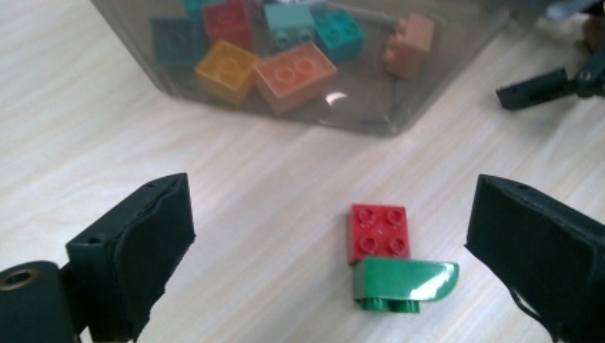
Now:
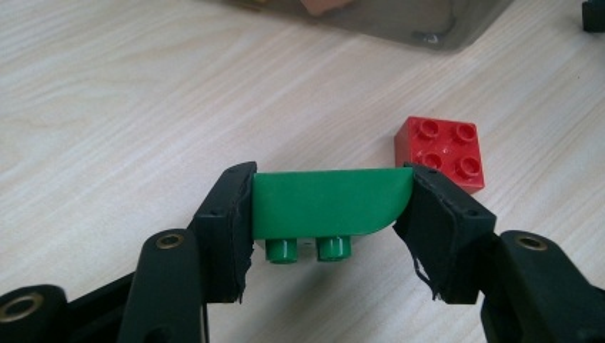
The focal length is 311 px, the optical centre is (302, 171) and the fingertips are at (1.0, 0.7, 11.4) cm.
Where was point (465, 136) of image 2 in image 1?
[395, 219]
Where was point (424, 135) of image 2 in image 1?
[362, 221]
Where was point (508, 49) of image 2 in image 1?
[441, 129]
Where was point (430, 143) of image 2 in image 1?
[367, 228]
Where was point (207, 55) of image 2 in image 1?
[195, 151]
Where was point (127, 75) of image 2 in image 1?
[132, 173]
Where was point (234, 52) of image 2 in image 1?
[217, 147]
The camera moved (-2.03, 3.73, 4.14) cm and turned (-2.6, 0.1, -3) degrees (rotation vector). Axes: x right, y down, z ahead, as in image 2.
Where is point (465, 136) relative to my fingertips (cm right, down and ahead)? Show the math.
In image 1: (395, 219)
Lens distortion: small
Without the rotation = (395, 219) rotated by (2.6, -0.1, 3) degrees = (392, 209)
Shift in x = 392 - 465 = -73 px
Pixels from centre = 392 - 302 = 90 px
Depth = (focal length · move right - pixels from centre · move ahead) / shift = (311 · (-2.03) - 90 · 4.14) / (-73) = (-631.33 - 372.6) / (-73) = -1003.93 / (-73) = 13.8 cm
Right of the camera = (x - centre x) · depth / focal length = (465 - 302) · 13.8 / 311 = 7.2 cm
Down from the camera = (y - centre y) · depth / focal length = (136 - 171) · 13.8 / 311 = -1.6 cm
Offset = (right, down, depth) - fingertips = (7.2, -1.6, 13.8) - (1.0, 0.7, 11.4) = (6.2, -2.3, 2.4) cm
Between the fingers? no
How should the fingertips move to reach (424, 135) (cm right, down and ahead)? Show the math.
In image 1: (362, 221)
Lens distortion: small
Without the rotation = (362, 221) rotated by (2.6, -0.1, 3) degrees = (359, 210)
Shift in y = 210 - 135 = 75 px
Pixels from centre = 210 - 171 = 39 px
Depth = (focal length · move down - pixels from centre · move ahead) / shift = (311 · 3.73 - 39 · 4.14) / 75 = (1160.03 - 161.46) / 75 = 998.57 / 75 = 13.3 cm
Right of the camera = (x - centre x) · depth / focal length = (424 - 302) · 13.3 / 311 = 5.2 cm
Down from the camera = (y - centre y) · depth / focal length = (135 - 171) · 13.3 / 311 = -1.5 cm
Offset = (right, down, depth) - fingertips = (5.2, -1.5, 13.3) - (1.0, 0.7, 11.4) = (4.2, -2.2, 1.9) cm
Between the fingers? no
